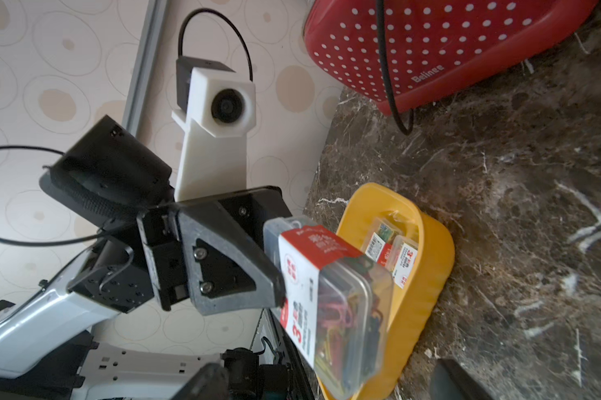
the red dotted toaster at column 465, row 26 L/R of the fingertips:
right
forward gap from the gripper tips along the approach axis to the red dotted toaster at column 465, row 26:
24 centimeters
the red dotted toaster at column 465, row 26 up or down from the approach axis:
up
